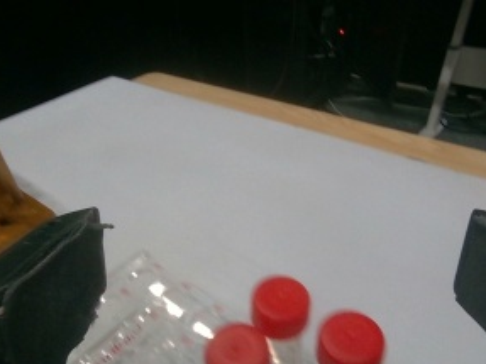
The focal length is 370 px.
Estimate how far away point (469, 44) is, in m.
1.47
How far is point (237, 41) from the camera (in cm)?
159.0
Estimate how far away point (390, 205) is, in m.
0.36
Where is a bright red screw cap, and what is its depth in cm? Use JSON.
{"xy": [237, 351], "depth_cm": 11.4}
